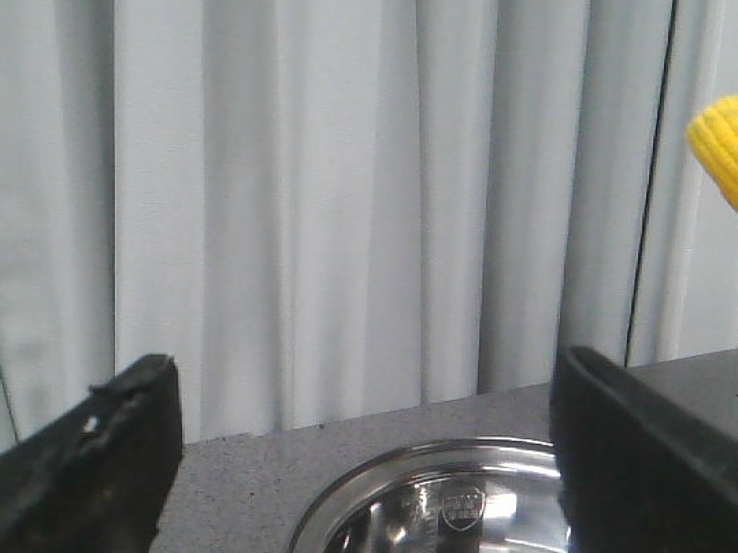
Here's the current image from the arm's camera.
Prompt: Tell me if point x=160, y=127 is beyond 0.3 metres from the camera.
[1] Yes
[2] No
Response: [1] Yes

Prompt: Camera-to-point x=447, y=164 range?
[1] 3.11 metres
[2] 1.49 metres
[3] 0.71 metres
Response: [3] 0.71 metres

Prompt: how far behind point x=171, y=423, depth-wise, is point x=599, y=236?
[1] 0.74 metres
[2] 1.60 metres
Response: [1] 0.74 metres

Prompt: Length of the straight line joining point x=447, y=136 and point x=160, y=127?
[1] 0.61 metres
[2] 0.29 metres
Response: [2] 0.29 metres

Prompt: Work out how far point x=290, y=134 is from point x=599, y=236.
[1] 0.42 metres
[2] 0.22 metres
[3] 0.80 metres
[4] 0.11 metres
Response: [1] 0.42 metres

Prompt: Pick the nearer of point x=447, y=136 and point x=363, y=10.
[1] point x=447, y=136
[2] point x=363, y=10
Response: [2] point x=363, y=10

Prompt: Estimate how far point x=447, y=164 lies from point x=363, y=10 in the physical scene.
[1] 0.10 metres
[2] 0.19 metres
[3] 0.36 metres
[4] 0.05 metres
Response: [2] 0.19 metres

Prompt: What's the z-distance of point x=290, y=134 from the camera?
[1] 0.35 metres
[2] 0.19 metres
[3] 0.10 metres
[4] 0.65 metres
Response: [4] 0.65 metres

